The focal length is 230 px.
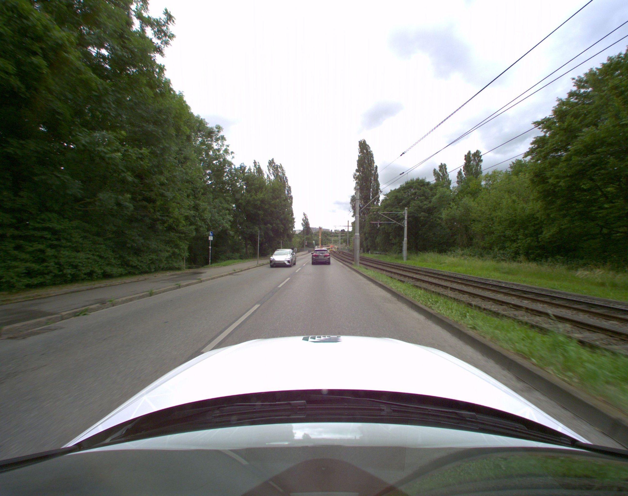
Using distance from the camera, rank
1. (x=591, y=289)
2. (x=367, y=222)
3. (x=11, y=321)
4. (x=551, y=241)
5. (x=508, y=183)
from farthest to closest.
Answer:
(x=367, y=222)
(x=508, y=183)
(x=551, y=241)
(x=591, y=289)
(x=11, y=321)

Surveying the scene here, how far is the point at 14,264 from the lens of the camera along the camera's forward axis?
6782 millimetres

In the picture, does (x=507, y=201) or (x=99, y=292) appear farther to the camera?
(x=507, y=201)

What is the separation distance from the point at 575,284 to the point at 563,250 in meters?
10.5

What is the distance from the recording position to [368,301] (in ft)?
22.2

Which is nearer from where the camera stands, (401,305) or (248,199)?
(401,305)

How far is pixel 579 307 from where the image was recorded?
802cm

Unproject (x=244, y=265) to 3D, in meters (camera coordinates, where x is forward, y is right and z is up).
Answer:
(19.08, -6.01, -1.53)

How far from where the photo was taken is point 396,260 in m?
32.4

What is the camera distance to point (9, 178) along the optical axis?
6692 mm

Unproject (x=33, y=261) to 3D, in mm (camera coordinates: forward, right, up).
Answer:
(7346, -8898, -456)

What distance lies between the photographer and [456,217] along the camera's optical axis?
29.0 meters

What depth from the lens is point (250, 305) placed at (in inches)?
248

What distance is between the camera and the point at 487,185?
34.4 meters

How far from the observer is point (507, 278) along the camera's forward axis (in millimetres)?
14972

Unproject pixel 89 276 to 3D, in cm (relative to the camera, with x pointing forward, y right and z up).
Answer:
(918, -897, -117)

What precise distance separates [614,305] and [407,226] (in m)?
22.6

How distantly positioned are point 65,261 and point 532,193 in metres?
27.8

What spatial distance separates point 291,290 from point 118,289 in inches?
235

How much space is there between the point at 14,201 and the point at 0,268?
1.90 metres

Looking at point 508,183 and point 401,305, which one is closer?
point 401,305

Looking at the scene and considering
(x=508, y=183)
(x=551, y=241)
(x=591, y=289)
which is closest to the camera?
(x=591, y=289)

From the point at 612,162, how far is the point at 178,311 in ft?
65.0
